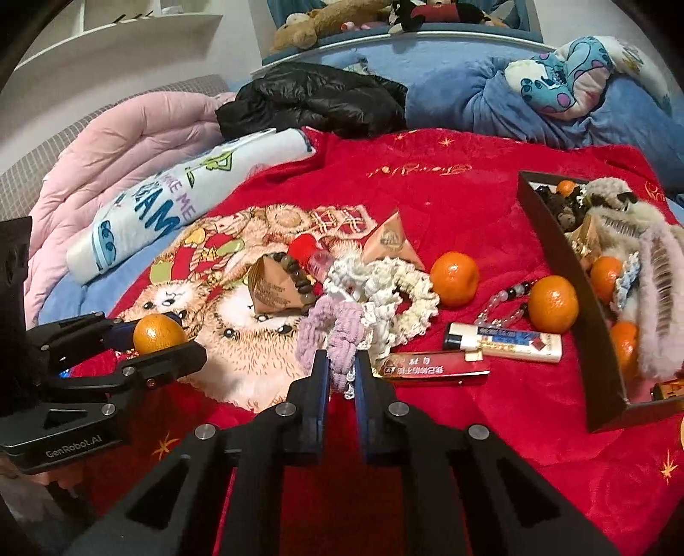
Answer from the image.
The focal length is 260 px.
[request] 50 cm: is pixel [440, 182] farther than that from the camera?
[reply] No.
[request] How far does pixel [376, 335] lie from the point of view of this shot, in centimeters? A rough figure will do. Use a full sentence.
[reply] Pixel [376, 335] lies at roughly 15 cm from the camera.
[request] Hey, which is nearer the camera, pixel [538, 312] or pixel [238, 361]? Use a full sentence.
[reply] Comparing pixel [538, 312] and pixel [238, 361], the smaller distance from the camera belongs to pixel [538, 312].
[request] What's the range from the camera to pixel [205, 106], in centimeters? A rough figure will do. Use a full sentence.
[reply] The z-distance from the camera to pixel [205, 106] is 83 cm.
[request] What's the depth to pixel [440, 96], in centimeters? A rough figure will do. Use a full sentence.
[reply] The distance from the camera to pixel [440, 96] comes out to 54 cm.
